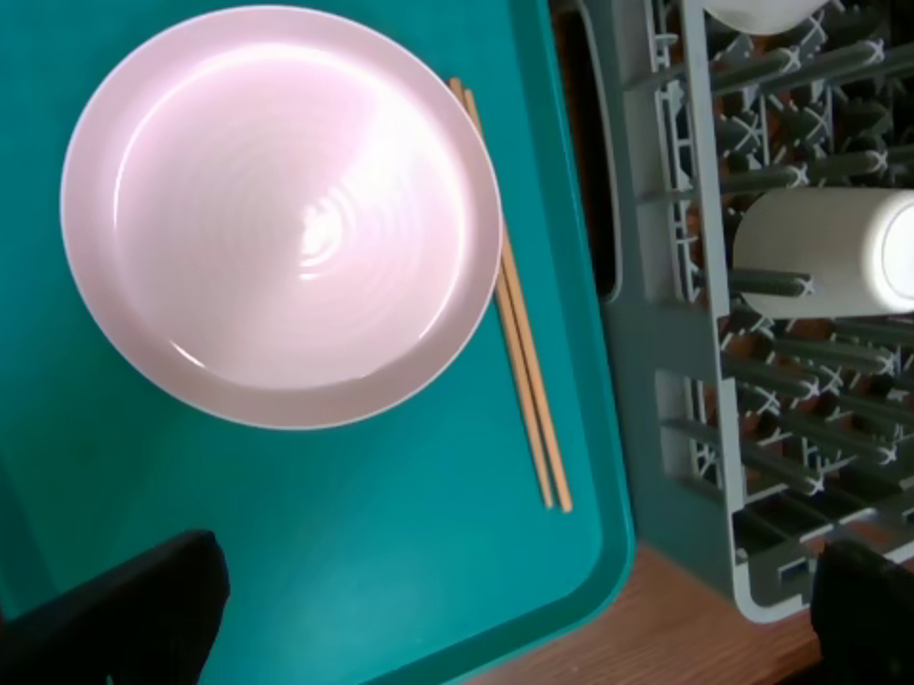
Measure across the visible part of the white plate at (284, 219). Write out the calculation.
Real span ≈ 18.6 cm
Edge pixels: (61, 217), (499, 217)
Span in pixels = 499 - 61 = 438 px
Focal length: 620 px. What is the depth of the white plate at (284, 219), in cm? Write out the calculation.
Distance from the camera = focal length × real span / span in pixels = 620 × 18.6 / 438 = 26.3 cm
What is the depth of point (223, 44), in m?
0.261
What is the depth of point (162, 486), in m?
0.290
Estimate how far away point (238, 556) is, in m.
0.307
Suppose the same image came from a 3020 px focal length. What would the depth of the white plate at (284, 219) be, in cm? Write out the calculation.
Distance from the camera = focal length × real span / span in pixels = 3020 × 18.6 / 438 = 128.2 cm
